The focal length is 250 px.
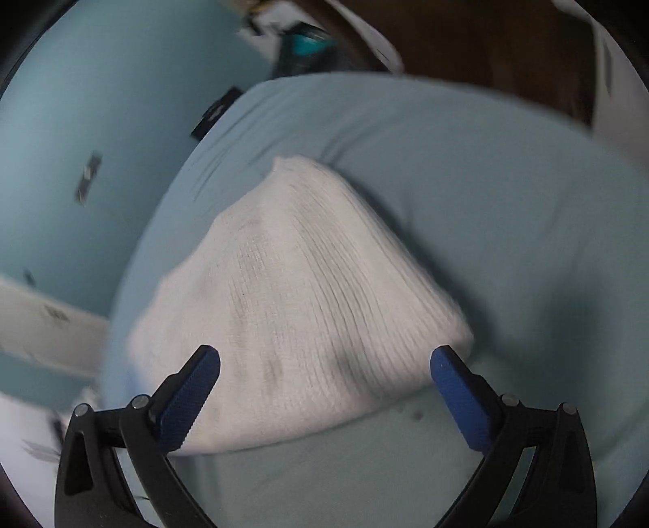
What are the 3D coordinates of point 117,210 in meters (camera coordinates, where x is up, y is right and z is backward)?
(0.478, -1.500, -1.275)

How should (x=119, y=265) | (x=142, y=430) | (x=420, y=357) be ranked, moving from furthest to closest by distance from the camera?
(x=119, y=265) → (x=420, y=357) → (x=142, y=430)

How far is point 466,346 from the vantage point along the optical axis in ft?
0.398

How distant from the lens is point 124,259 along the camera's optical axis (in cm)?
148.2

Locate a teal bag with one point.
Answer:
[308, 45]

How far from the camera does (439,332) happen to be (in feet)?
0.403

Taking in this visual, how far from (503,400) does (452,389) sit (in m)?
0.023

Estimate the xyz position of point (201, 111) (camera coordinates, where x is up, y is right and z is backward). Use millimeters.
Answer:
(1147, -860, -1276)

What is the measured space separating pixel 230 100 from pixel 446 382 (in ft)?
6.043

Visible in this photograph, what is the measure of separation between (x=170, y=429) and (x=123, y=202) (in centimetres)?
194.2

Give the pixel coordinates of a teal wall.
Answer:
(81, 122)

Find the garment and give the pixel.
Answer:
(296, 309)

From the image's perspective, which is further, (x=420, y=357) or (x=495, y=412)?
(x=420, y=357)

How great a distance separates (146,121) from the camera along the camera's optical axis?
1.086m

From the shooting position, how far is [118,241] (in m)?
1.386

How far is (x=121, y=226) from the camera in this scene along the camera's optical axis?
1355mm

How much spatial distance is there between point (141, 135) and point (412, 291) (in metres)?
1.882

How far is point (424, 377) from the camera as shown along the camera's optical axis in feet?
0.416

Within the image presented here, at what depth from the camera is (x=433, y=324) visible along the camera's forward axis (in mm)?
126

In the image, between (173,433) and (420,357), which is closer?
(173,433)
